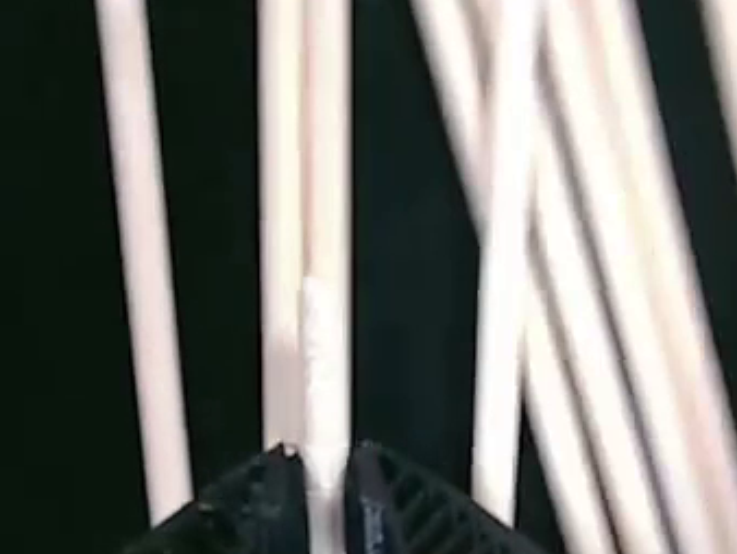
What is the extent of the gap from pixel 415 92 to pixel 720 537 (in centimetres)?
7.8

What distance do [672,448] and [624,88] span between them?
5.1 centimetres

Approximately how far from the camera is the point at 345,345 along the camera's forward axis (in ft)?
0.445

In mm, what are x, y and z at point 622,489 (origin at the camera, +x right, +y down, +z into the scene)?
(37, 31, 140)

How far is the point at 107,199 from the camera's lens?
0.133 meters

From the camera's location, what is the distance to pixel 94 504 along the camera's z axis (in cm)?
13.8

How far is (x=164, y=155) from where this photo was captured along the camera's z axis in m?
0.133

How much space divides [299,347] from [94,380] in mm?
28

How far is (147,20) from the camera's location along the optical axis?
13.1cm

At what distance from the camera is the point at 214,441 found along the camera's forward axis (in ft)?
0.451

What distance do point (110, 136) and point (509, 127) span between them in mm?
53

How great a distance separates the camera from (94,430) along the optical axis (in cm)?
13.6

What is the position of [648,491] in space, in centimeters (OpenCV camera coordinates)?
(4.1, 3.1, 14.1)

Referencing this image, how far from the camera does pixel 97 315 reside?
0.135 m

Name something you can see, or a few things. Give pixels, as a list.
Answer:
- single wooden chopstick (325, 360)
